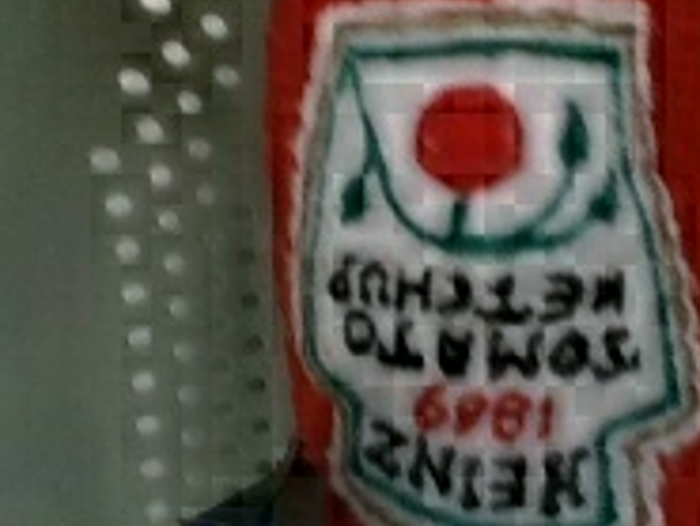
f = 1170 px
Question: Could you check which is nearer to the camera, the surface at (5, 384) or the surface at (474, 92)? Return JSON.
Answer: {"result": "surface at (474, 92)"}

Question: Looking at this photo, what's the depth of the surface at (9, 157) (inches)? Return JSON.
Answer: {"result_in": 7.1}

Question: Give me the depth of the surface at (111, 232). Give it in inches. Return JSON.
Answer: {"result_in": 7.3}

Question: need distance the surface at (452, 403) to the surface at (599, 327)
Give it in inches. Return JSON.
Answer: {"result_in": 0.8}

